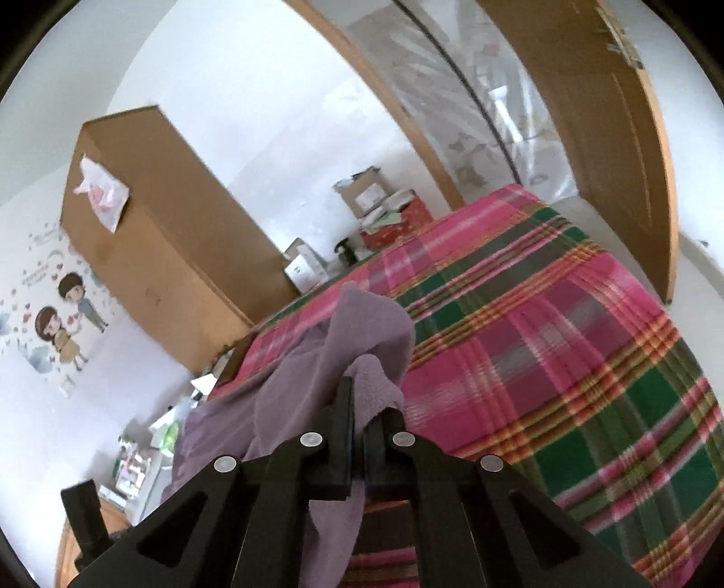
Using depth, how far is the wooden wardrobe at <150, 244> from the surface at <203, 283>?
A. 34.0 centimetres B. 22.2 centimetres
A

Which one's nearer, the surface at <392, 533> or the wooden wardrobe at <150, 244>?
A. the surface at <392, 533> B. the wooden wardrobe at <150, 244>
A

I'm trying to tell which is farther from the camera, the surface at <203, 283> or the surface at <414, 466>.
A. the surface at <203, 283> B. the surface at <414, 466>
A

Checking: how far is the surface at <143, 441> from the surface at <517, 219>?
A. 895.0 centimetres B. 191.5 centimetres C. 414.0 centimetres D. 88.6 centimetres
B

